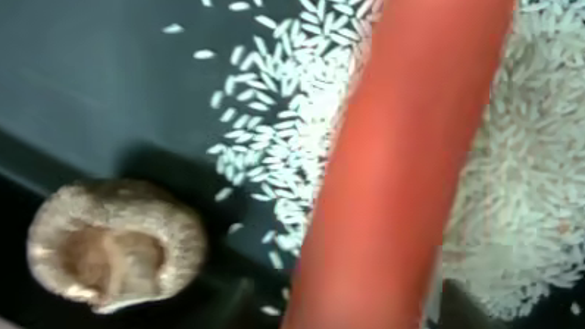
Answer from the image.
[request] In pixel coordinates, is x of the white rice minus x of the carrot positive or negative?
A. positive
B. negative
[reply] A.
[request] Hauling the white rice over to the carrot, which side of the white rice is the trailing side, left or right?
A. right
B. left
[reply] A.
